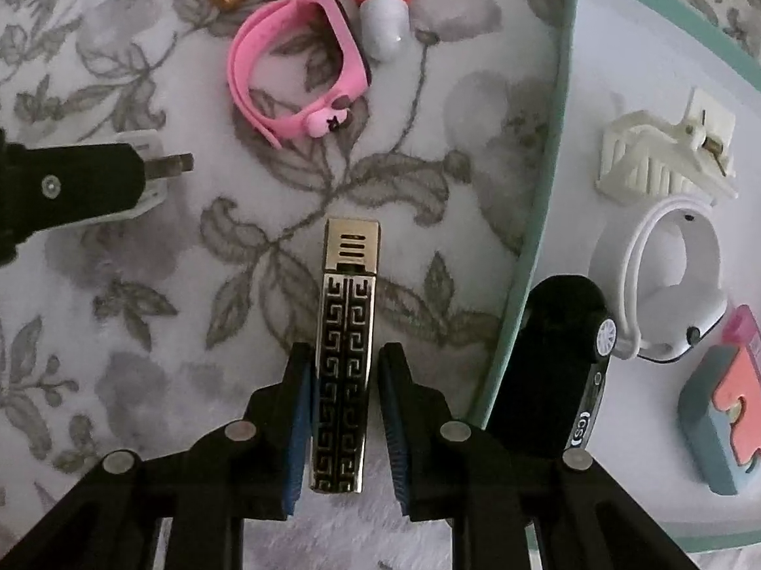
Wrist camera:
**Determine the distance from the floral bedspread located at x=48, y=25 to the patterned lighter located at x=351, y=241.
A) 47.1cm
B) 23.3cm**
B) 23.3cm

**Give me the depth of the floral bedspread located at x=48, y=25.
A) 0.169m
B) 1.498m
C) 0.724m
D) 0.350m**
A) 0.169m

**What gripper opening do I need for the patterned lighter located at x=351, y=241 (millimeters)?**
16mm

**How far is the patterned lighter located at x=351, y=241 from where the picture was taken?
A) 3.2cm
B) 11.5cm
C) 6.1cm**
B) 11.5cm

